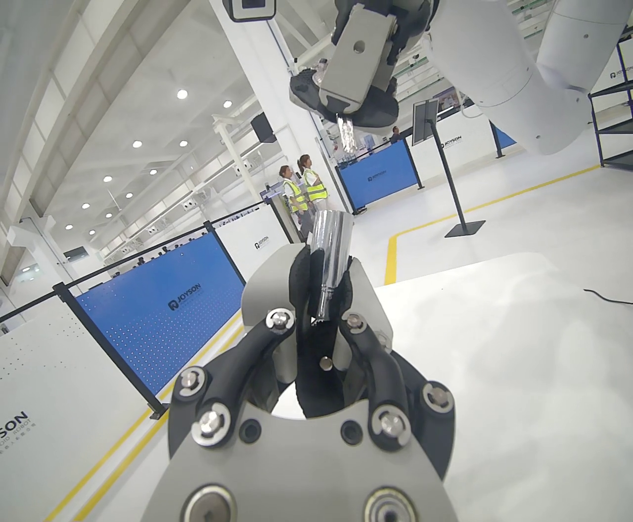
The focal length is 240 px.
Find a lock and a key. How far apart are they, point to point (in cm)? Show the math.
Lock: pixel (331, 246), depth ≈ 11.4 cm
Key: pixel (349, 137), depth ≈ 11.2 cm
Gap across the image ≈ 5.3 cm
Depth gap = 11.4 - 11.2 = 0.2 cm
Straight-line distance = √(gap across the image² + depth gap²) = √(5.3² + 0.2²) = 5.3 cm
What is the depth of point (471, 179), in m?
3.618
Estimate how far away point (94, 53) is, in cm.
268.8
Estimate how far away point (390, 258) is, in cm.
243.1
